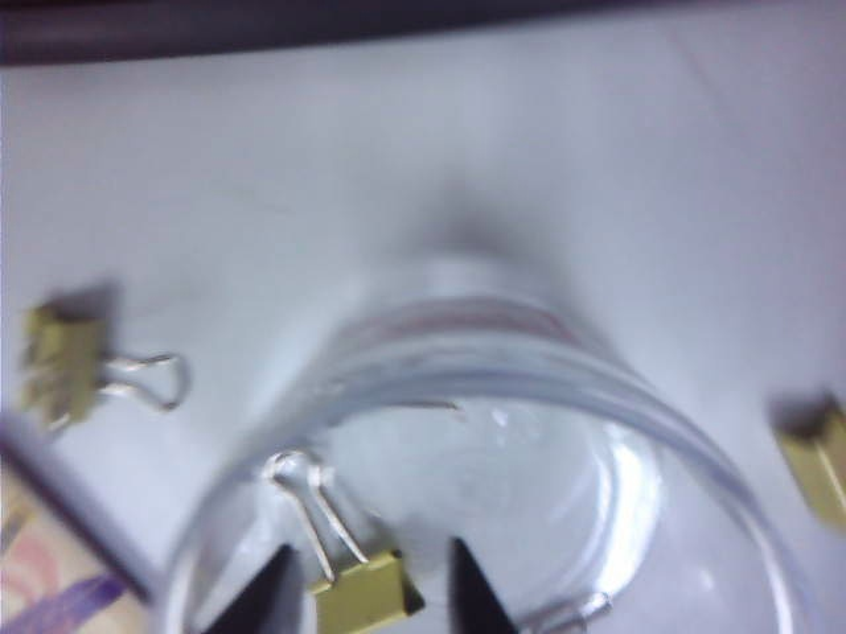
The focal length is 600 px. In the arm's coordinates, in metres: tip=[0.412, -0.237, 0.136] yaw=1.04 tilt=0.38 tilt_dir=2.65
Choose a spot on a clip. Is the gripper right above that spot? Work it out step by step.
Clip: pixel (362, 597)
Spot straight below the gripper: (399, 445)
Error right in the image ≈ -0.008 m
Error up in the image ≈ -0.040 m
Image right, in the arm's axes = (cos(yaw), sin(yaw)) = (cos(1.04), sin(1.04)) = (0.506, 0.862)
Image up, in the arm's axes = (-sin(yaw), cos(yaw)) = (-0.862, 0.506)
Move = error right · image right + error up · image up = -0.008 · (0.506, 0.862) + (-0.040) · (-0.862, 0.506) = (0.030, -0.027) m
Goal = tip + move = (0.412, -0.237) + (0.030, -0.027) = (0.442, -0.264) m
Length of the move = √(0.030² + (-0.027)²) = 0.040 m
Lined up (within 0.02 m)? 0.040 ≥ 0.02, so no
